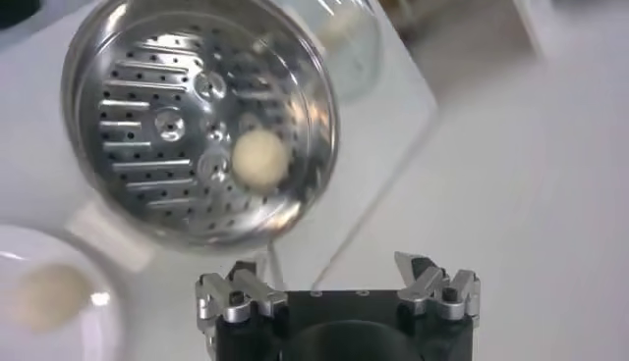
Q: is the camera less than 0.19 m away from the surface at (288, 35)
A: Nope.
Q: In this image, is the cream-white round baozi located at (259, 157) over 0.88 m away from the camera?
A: Nope.
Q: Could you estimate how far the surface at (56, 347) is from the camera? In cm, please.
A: 43.7
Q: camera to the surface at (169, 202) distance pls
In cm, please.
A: 38.6
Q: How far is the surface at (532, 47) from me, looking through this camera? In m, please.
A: 0.842
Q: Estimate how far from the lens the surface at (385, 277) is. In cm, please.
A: 57.3
